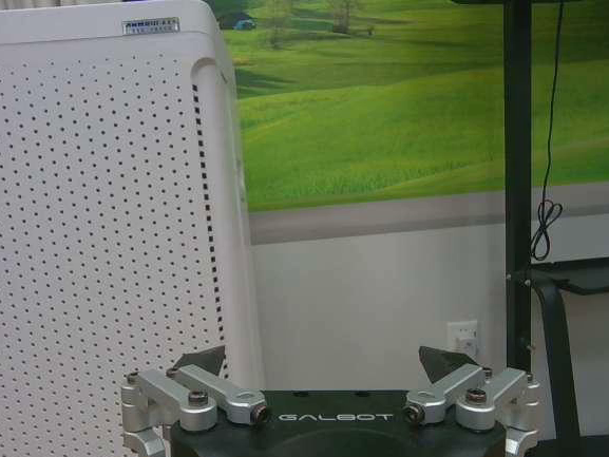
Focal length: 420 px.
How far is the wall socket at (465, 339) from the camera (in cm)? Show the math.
Real size ≈ 7.8 cm
Endpoints: (448, 340), (478, 339)
Apparent size = √((478 − 448)² + (340 − 339)²) = 30 px
Depth = focal length × real size ÷ apparent size = 420 × 7.8 ÷ 30 = 109.2 cm
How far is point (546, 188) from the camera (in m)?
1.07
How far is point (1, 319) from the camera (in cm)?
56.2
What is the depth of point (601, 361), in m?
1.15
